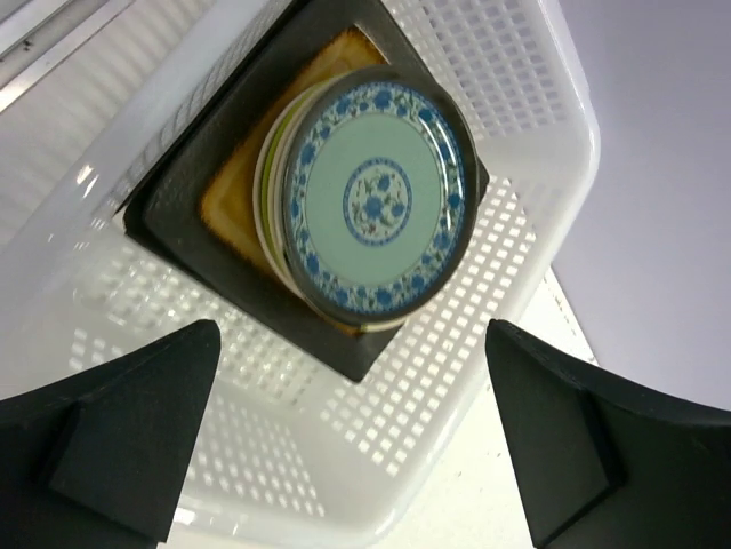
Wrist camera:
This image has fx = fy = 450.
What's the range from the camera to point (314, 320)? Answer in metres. About 0.299 m
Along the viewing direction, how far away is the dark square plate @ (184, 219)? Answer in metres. About 0.238 m
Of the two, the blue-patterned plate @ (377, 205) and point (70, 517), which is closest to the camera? Point (70, 517)
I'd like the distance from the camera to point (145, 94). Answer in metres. About 0.157 m
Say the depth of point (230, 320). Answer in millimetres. About 304 mm
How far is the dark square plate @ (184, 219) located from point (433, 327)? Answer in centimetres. About 19.3 cm
